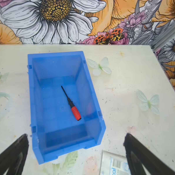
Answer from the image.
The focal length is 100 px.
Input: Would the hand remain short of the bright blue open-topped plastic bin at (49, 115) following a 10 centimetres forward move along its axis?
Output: yes
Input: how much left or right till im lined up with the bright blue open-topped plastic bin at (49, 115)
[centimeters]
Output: 8.7 centimetres to the left
